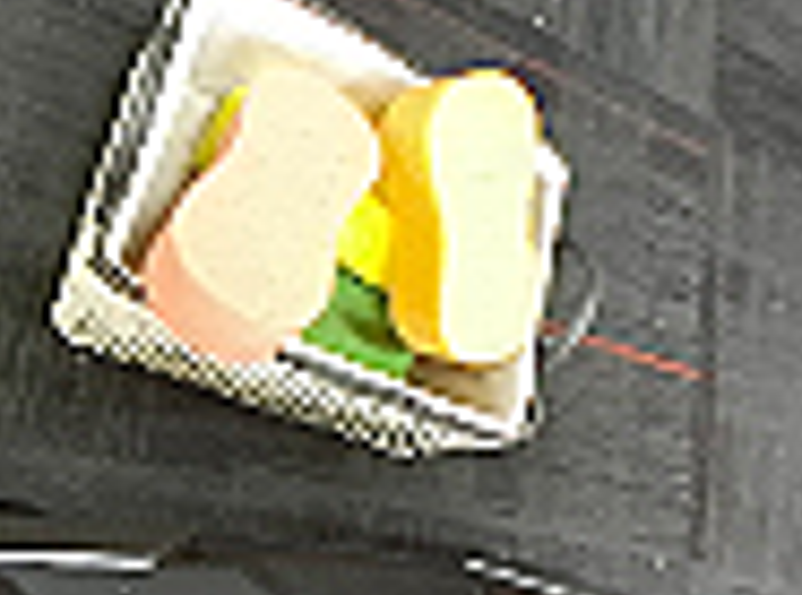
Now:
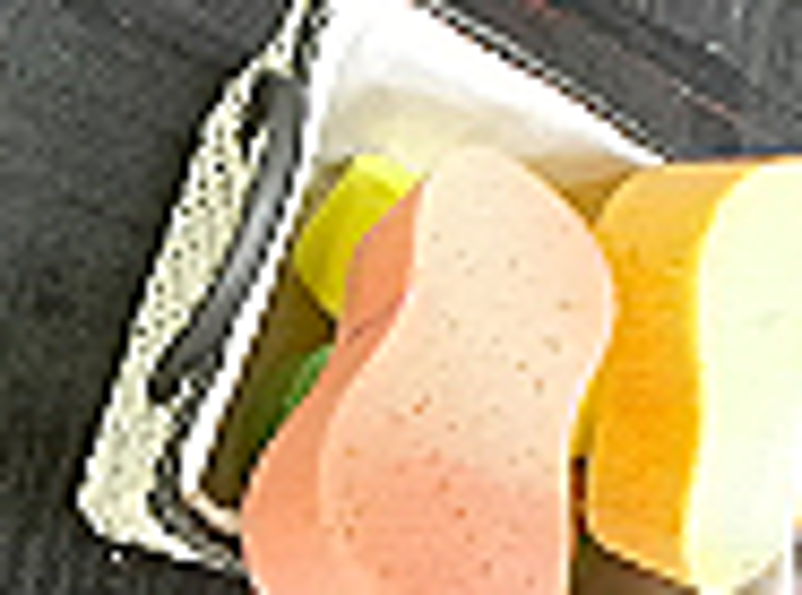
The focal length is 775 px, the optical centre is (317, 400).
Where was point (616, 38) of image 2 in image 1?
[456, 14]
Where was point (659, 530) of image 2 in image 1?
[428, 317]
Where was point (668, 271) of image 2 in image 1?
[418, 146]
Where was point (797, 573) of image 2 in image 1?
[533, 359]
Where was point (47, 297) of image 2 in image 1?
[27, 184]
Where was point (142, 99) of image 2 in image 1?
[89, 53]
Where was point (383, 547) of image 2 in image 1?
[210, 263]
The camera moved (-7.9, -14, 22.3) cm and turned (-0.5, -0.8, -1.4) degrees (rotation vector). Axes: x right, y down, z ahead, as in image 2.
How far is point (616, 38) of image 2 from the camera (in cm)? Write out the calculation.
In image 1: (456, 14)
Lens distortion: small
Corrected for the turn = (456, 14) rotated by (0.5, 0.8, 1.4) degrees = (477, 8)
Disparity in x = 477 - 616 = -139 px
Pixels from centre = 477 - 317 = 160 px
Depth = (focal length × move right - pixels from centre × move ahead) / disparity = (775 × (-7.9) - 160 × 22.3) / (-139) = (-6122.5 - 3568) / (-139) = -9690.5 / (-139) = 69.7 cm
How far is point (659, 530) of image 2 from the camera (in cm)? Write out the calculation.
In image 1: (428, 317)
Lens distortion: small
Corrected for the turn = (428, 317) rotated by (0.5, 0.8, 1.4) degrees = (441, 313)
Disparity in x = 441 - 659 = -218 px
Pixels from centre = 441 - 317 = 124 px
Depth = (focal length × move right - pixels from centre × move ahead) / disparity = (775 × (-7.9) - 124 × 22.3) / (-218) = (-6122.5 - 2765.2) / (-218) = -8887.7 / (-218) = 40.8 cm
